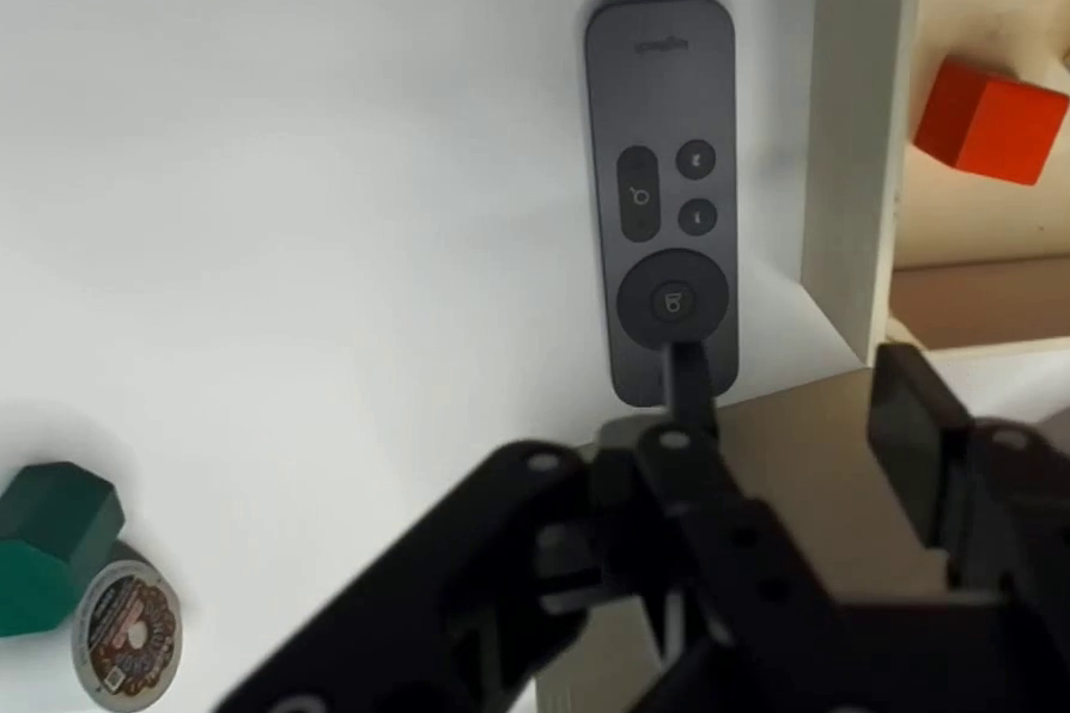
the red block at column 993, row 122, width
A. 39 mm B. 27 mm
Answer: A
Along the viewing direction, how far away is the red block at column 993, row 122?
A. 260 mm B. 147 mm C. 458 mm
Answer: A
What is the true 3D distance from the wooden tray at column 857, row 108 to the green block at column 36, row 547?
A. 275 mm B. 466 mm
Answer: A
